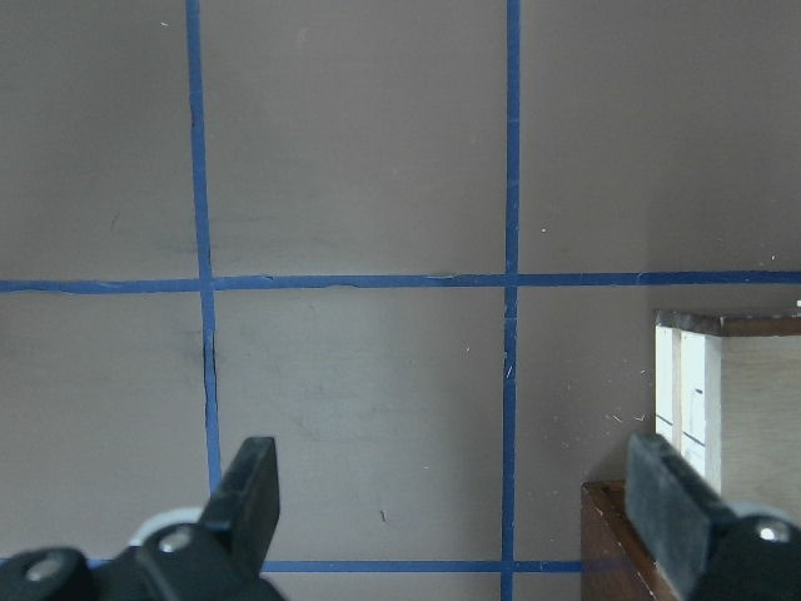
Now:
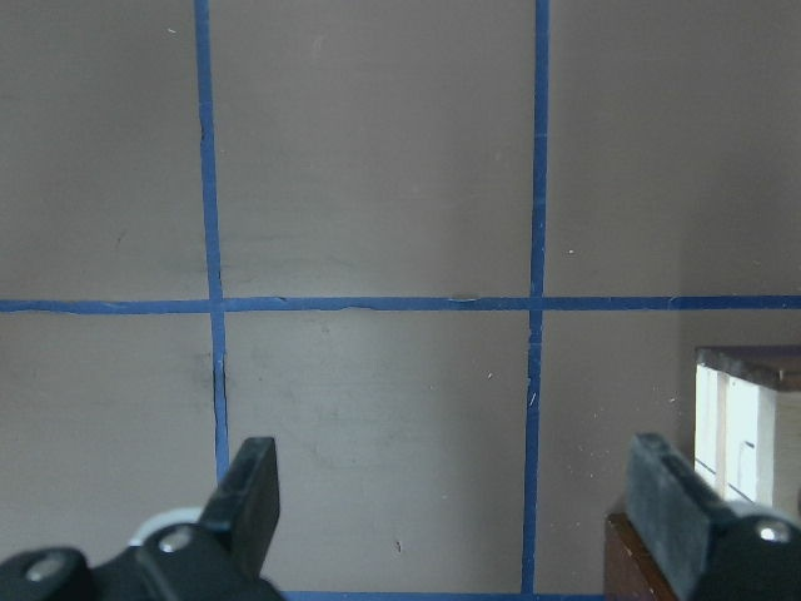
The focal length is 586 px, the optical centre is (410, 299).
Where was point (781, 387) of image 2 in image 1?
[723, 333]
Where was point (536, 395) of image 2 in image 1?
[512, 367]
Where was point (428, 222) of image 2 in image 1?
[408, 203]
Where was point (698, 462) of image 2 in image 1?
[659, 417]
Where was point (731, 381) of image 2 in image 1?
[683, 335]
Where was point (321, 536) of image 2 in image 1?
[307, 507]
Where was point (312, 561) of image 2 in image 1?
[299, 532]
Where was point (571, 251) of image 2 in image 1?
[543, 229]
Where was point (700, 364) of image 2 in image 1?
[658, 325]
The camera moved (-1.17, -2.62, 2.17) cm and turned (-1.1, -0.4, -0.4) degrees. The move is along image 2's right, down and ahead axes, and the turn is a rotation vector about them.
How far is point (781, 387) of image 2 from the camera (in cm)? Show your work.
Same point in image 1: (723, 333)
Lens distortion: small
Corrected for the turn = (723, 333) rotated by (1.1, 0.4, 0.4) degrees = (728, 324)
Shift in y = 324 - 387 = -63 px
Pixels from centre = 324 - 299 = 25 px
Depth = (focal length * move down - pixels from centre * move ahead) / shift = (586 * (-2.62) - 25 * 2.17) / (-63) = (-1535.32 - 54.25) / (-63) = -1589.57 / (-63) = 25.2 cm
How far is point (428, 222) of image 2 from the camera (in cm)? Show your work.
Same point in image 1: (408, 203)
Lens distortion: small
Corrected for the turn = (408, 203) rotated by (1.1, 0.4, 0.4) degrees = (413, 191)
Shift in y = 191 - 222 = -31 px
Pixels from centre = 191 - 299 = -108 px
Depth = (focal length * move down - pixels from centre * move ahead) / shift = (586 * (-2.62) - (-108) * 2.17) / (-31) = (-1535.32 - (-234.36)) / (-31) = -1300.96 / (-31) = 42.0 cm
